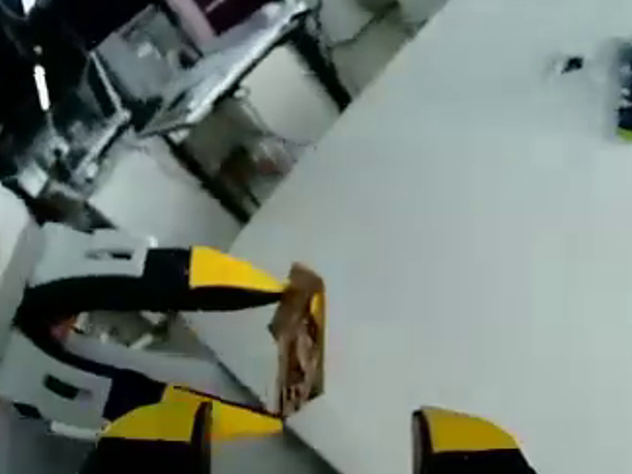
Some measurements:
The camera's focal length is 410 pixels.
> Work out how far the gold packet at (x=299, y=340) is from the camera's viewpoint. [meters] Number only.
0.154
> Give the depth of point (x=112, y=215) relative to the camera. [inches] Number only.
59.0
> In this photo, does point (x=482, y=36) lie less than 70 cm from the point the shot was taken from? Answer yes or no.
yes
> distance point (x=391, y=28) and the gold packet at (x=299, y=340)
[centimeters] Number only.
330.5
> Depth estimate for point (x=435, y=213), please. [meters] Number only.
0.294
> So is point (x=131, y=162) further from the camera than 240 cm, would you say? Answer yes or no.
no
